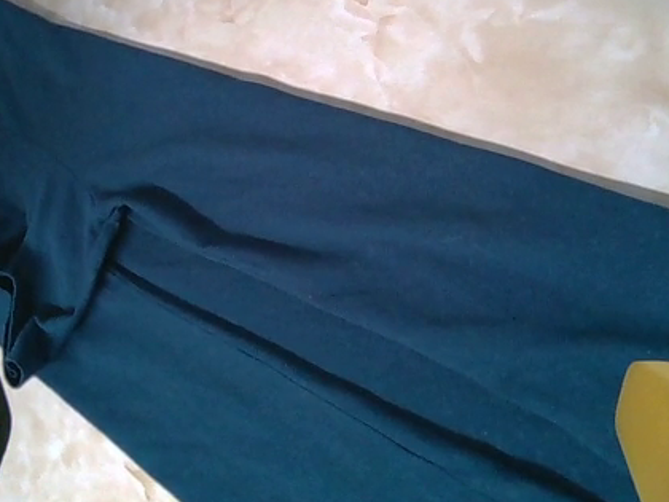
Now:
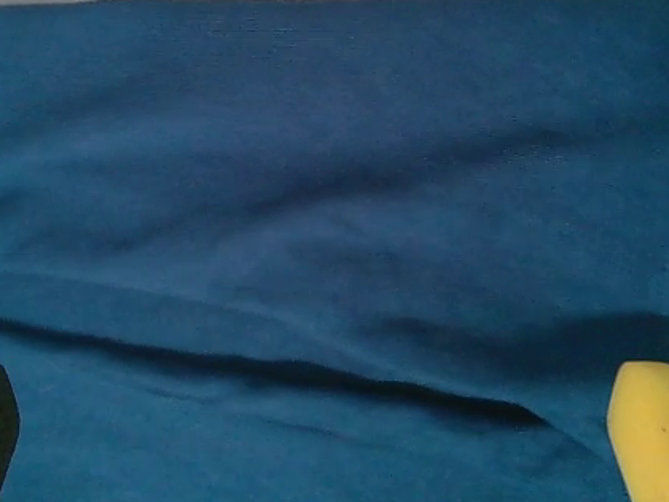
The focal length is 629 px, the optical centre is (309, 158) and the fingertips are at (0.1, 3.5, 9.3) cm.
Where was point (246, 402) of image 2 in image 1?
[487, 484]
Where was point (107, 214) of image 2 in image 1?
[427, 295]
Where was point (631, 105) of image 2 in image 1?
out of view
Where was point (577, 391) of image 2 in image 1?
out of view
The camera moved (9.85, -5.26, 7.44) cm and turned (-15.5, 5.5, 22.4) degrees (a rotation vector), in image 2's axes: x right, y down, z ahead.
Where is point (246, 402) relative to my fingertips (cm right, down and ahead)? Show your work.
In image 1: (487, 484)
Lens distortion: small
Without the rotation = (487, 484) rotated by (15.5, -5.5, -22.4) degrees = (481, 220)
Disparity in x = 481 − 246 = 235 px
Pixels from centre = 481 − 309 = 172 px
Depth = (focal length × move right − pixels from centre × move ahead) ÷ disparity = (629 × 9.85 − 172 × 7.44) ÷ 235 = (6195.65 − 1279.68) ÷ 235 = 4915.97 ÷ 235 = 20.9 cm
Right of the camera = (x − centre x) × depth ÷ focal length = (246 − 309) × 20.9 ÷ 629 = -2.1 cm
Down from the camera = (y − centre y) × depth ÷ focal length = (402 − 158) × 20.9 ÷ 629 = 8.1 cm
Offset = (right, down, depth) − fingertips = (-2.1, 8.1, 20.9) − (0.1, 3.5, 9.3) = (-2.2, 4.6, 11.6) cm
If I closed now, would that point be between the fingertips? no
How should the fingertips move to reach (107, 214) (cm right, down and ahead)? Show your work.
In image 1: (427, 295)
Lens distortion: small
Without the rotation = (427, 295) rotated by (15.5, -5.5, -22.4) degrees = (375, 84)
Disparity in x = 375 − 107 = 268 px
Pixels from centre = 375 − 309 = 66 px
Depth = (focal length × move right − pixels from centre × move ahead) ÷ disparity = (629 × 9.85 − 66 × 7.44) ÷ 268 = (6195.65 − 491.04) ÷ 268 = 5704.61 ÷ 268 = 21.3 cm
Right of the camera = (x − centre x) × depth ÷ focal length = (107 − 309) × 21.3 ÷ 629 = -6.8 cm
Down from the camera = (y − centre y) × depth ÷ focal length = (214 − 158) × 21.3 ÷ 629 = 1.9 cm
Offset = (right, down, depth) − fingertips = (-6.8, 1.9, 21.3) − (0.1, 3.5, 9.3) = (-6.9, -1.6, 12.0) cm
If I closed now, would that point be between the fingertips? no
